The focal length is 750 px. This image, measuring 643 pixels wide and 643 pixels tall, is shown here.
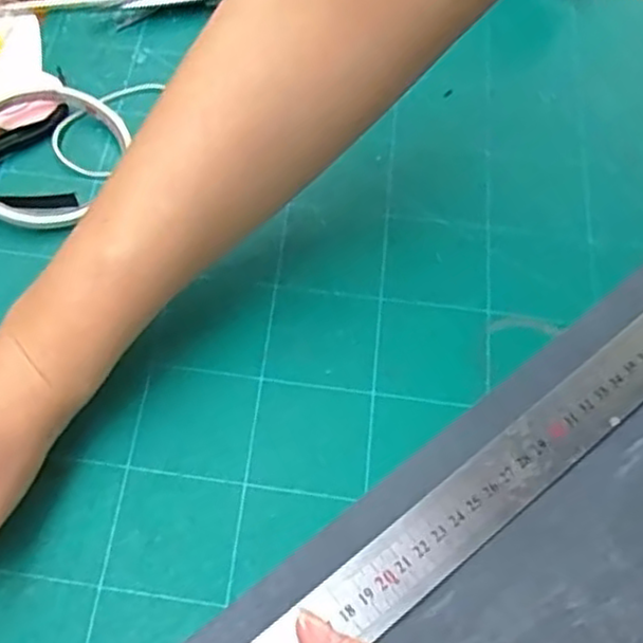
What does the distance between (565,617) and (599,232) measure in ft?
0.634

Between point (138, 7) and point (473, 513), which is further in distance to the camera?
point (138, 7)

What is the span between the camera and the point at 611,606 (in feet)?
0.970

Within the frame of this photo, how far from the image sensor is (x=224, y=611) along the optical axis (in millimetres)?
280

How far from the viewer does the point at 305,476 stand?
314mm

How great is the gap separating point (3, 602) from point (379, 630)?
0.146 meters

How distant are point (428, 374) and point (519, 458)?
53 millimetres

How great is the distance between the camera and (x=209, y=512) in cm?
30.2

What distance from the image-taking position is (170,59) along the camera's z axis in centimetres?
43.2

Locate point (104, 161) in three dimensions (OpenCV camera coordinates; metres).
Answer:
(-0.115, -0.084, 0.390)

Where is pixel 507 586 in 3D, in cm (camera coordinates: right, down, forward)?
(7.1, 10.4, 29.6)

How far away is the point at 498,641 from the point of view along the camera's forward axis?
0.284m

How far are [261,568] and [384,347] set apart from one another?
0.116m

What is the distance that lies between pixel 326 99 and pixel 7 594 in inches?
8.91

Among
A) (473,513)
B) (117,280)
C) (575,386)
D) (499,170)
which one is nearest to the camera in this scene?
(117,280)

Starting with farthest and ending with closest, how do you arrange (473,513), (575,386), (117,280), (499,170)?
1. (499,170)
2. (575,386)
3. (473,513)
4. (117,280)

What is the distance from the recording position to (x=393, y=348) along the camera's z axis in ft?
1.147

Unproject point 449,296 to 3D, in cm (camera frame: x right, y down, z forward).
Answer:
(6.0, -1.1, 36.8)

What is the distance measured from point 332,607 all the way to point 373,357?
0.114 meters

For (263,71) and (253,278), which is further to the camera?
(253,278)

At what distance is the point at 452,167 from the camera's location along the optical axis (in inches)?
16.11

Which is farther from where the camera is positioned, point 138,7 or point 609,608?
point 138,7

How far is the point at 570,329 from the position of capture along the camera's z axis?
1.186 ft
